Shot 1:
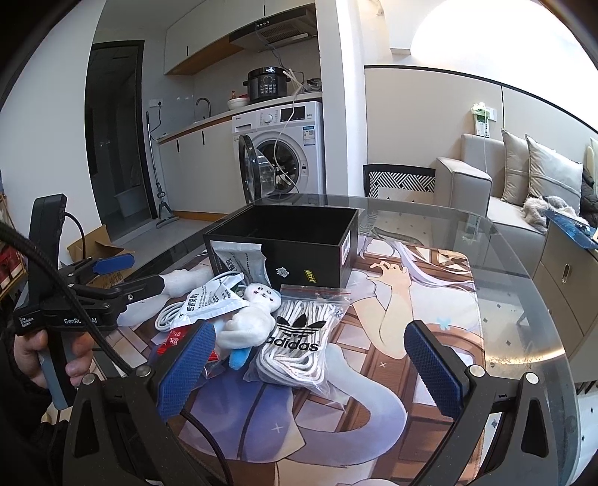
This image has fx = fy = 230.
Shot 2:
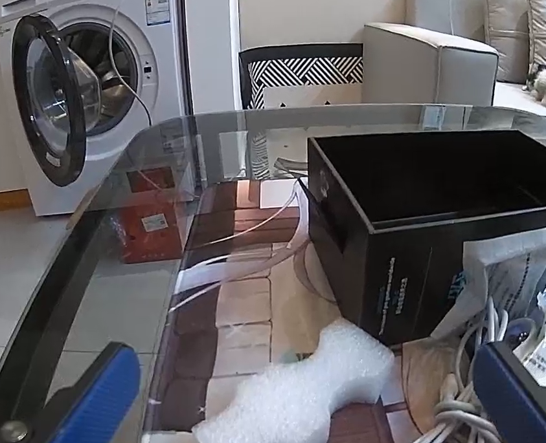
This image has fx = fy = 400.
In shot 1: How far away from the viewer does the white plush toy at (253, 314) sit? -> 16.8 cm
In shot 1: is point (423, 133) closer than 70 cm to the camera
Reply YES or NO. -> NO
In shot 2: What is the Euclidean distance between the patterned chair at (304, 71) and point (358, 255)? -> 154.7 cm
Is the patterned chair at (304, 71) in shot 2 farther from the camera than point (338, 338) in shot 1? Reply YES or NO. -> YES
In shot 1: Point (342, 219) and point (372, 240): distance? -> 10.7 cm
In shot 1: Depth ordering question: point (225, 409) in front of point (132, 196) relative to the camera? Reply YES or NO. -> YES
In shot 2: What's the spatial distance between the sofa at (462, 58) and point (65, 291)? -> 97.4 cm
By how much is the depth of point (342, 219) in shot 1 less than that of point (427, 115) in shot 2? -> 27.7 cm
